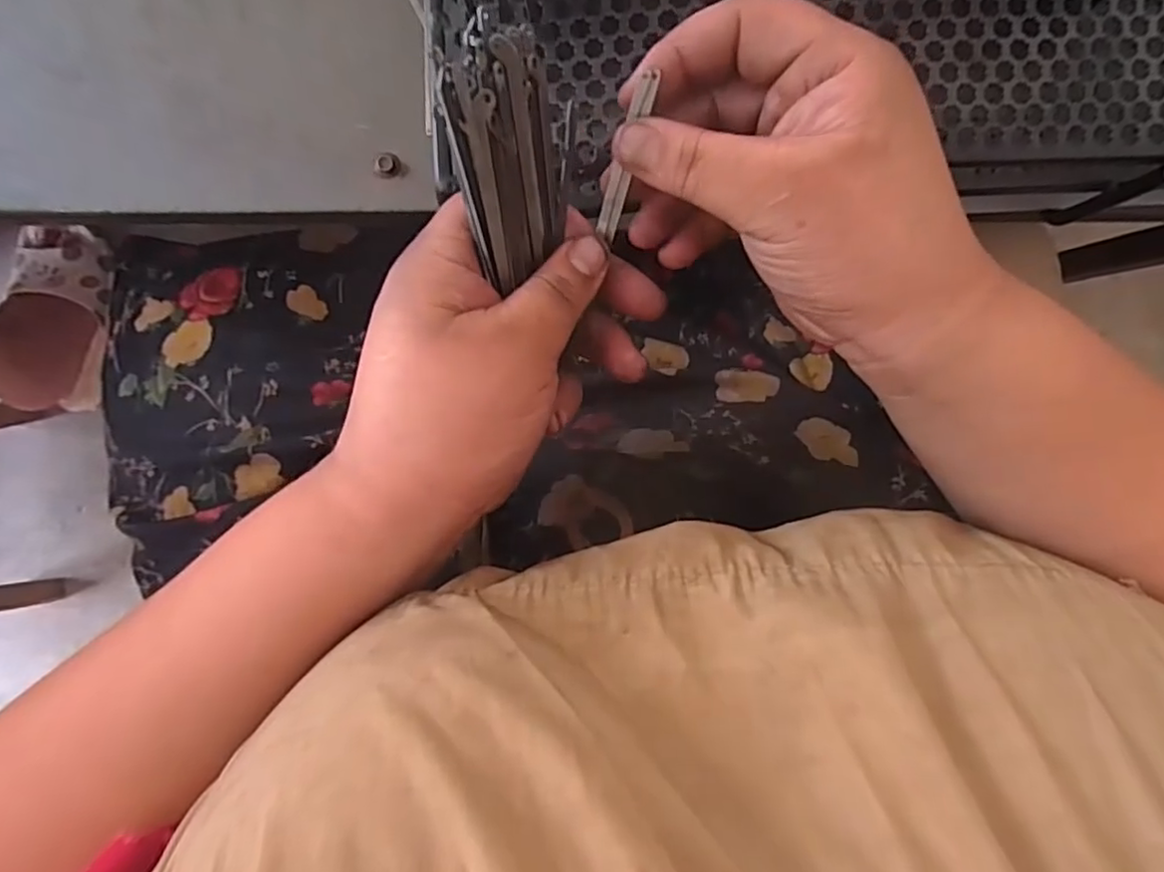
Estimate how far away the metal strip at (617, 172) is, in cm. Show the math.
Edges: (650, 69), (599, 239)
True size: about 5.9 cm
Size in pixels = sqrt((650 - 599)^2 + (239 - 69)^2) = 177 px
Focal length: about 640 px
Distance = focal length * true size / size in pixels = 640 * 5.9 / 177 = 21.3 cm
